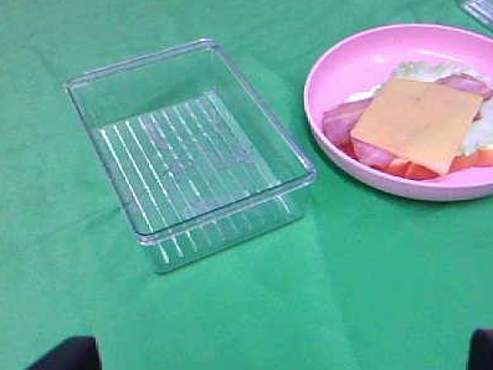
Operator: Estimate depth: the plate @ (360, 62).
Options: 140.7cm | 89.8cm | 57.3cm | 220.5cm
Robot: 57.3cm
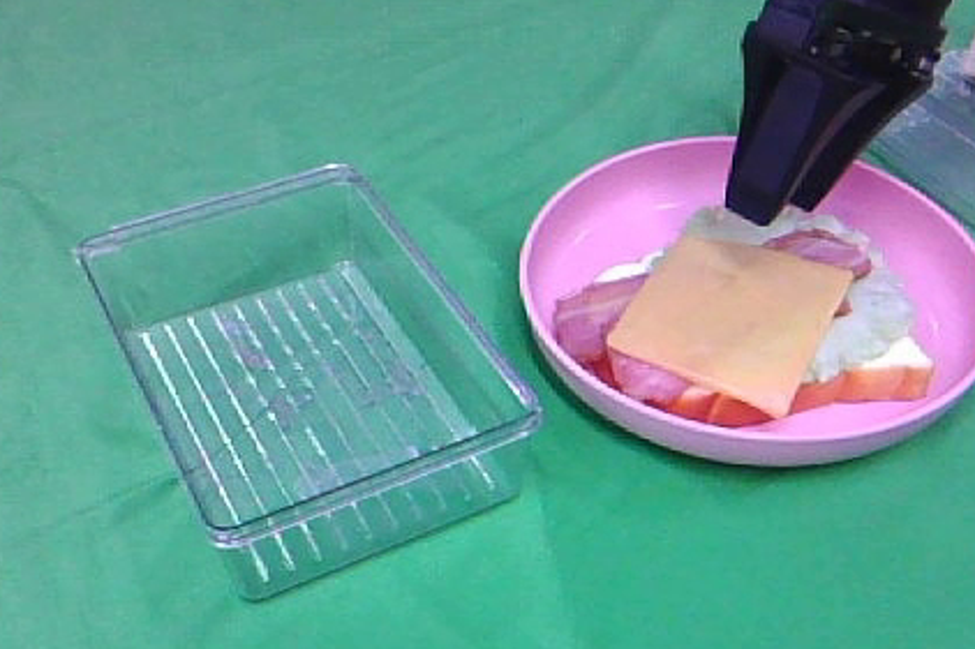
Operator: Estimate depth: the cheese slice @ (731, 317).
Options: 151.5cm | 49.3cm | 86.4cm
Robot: 49.3cm
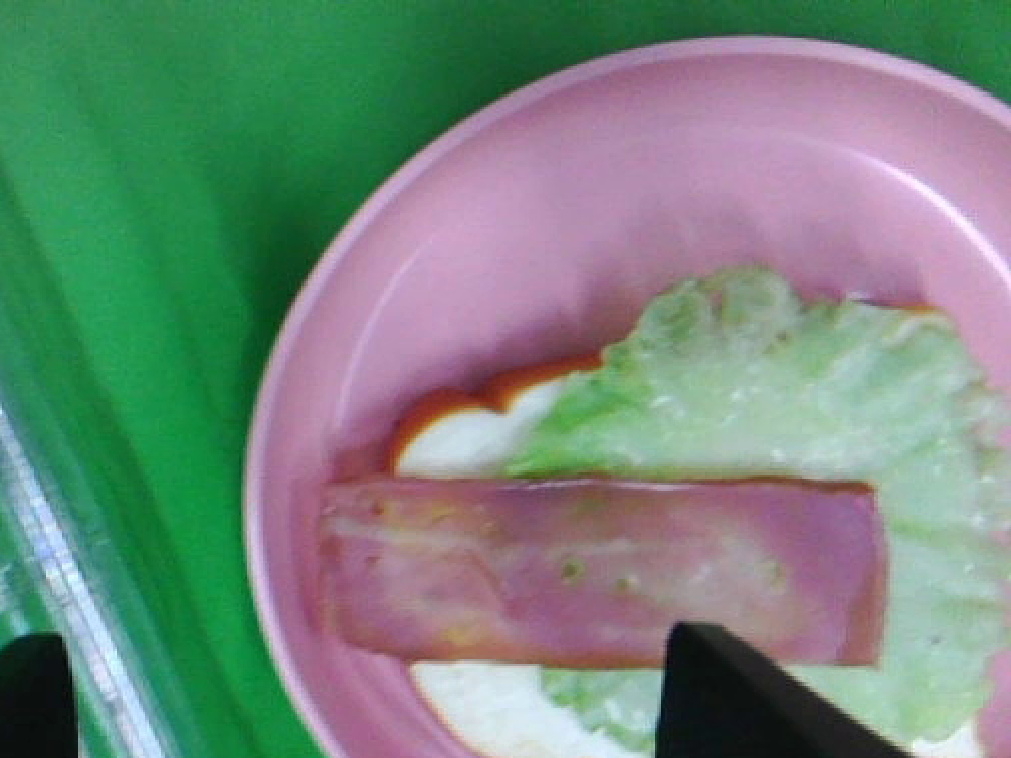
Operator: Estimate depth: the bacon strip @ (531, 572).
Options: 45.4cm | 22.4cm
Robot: 22.4cm
